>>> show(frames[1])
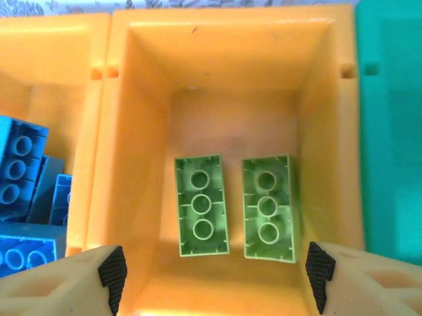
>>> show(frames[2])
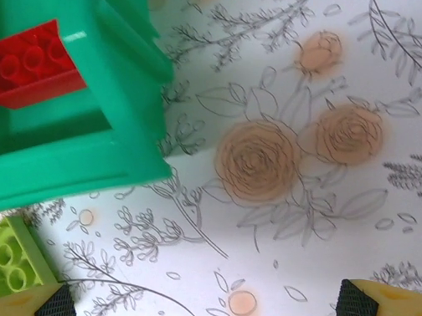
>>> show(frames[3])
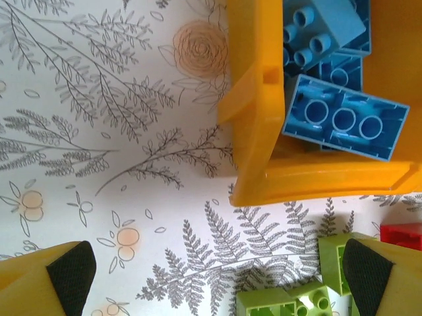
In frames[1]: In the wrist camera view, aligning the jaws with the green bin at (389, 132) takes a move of seventy-five millimetres right and thirty-five millimetres up.
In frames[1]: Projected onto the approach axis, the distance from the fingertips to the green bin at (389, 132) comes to thirty-four millimetres.
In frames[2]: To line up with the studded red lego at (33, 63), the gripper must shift left.
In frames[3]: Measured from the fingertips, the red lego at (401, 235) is one hundred fifty-five millimetres away.
